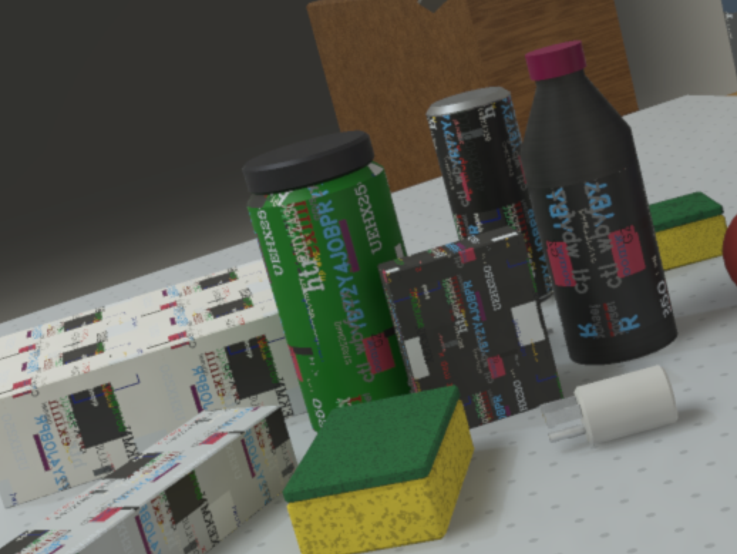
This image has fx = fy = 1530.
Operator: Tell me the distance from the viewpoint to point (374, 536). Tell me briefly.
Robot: Estimated at 64.1 cm.
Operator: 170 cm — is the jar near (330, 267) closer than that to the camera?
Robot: yes
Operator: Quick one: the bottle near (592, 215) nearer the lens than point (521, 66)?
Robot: yes
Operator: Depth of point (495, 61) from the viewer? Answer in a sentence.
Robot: That's 170.2 cm.
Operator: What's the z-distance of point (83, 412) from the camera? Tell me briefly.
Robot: 83.5 cm from the camera.
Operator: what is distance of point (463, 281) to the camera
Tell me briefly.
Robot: Approximately 74.3 cm.
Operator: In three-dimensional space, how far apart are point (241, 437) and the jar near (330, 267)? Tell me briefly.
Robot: Close to 9.8 cm.
